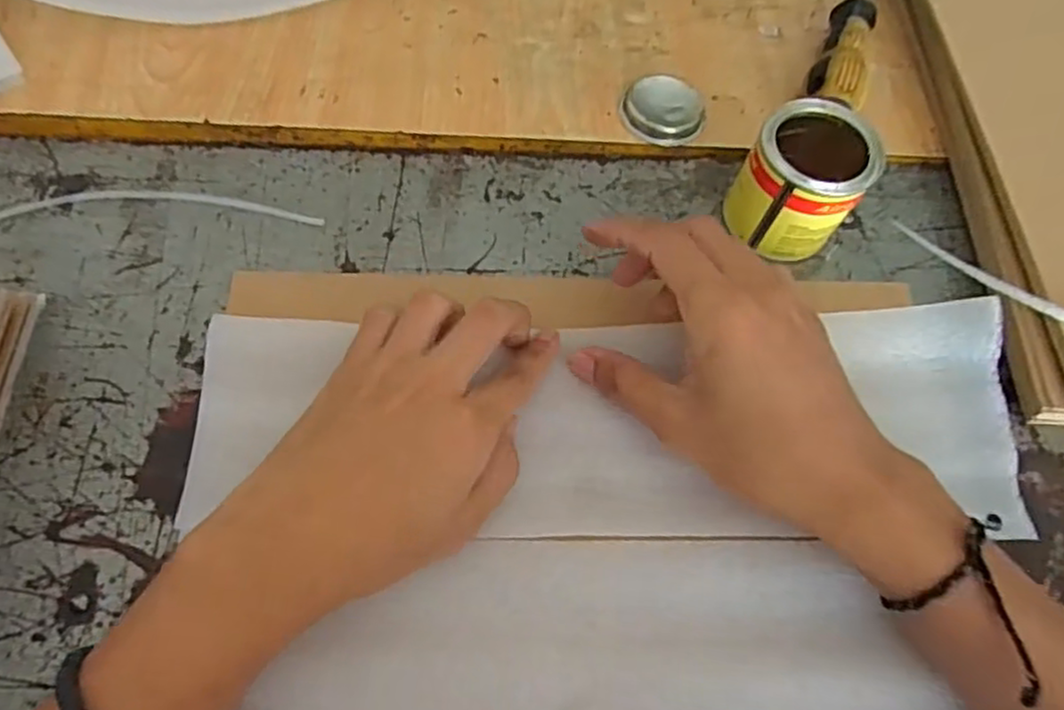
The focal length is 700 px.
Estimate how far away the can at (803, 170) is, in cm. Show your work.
Endpoints: (852, 109), (749, 247)
Physical size ≈ 8.6 cm
Size in pixels = √((852 − 749)² + (247 − 109)²) = 172 px
Depth = focal length × physical size ÷ size in pixels = 700 × 8.6 ÷ 172 = 35.0 cm
